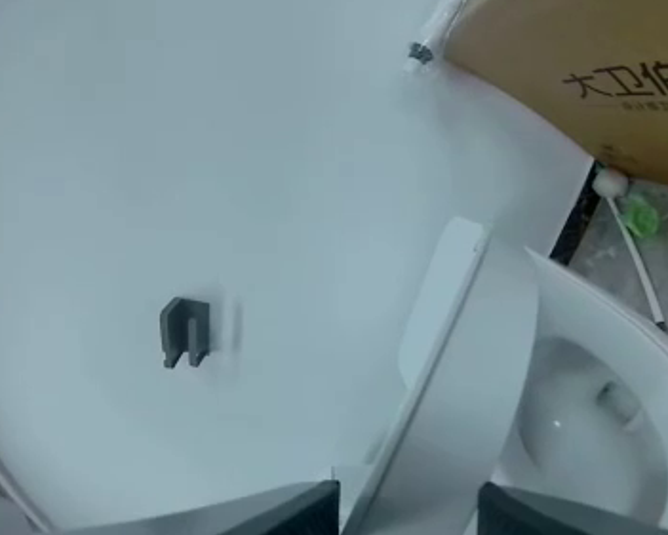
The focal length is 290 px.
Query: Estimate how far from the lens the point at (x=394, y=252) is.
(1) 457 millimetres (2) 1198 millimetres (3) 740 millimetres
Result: 3
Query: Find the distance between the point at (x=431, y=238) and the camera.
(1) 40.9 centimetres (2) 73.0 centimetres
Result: 2
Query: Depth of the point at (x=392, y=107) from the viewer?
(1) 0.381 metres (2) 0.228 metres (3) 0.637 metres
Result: 3
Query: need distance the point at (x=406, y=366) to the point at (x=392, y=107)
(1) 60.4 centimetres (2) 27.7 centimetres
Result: 1
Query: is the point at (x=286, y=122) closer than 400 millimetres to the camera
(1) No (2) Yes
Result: 1
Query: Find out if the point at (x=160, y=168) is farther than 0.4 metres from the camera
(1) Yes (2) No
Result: 1
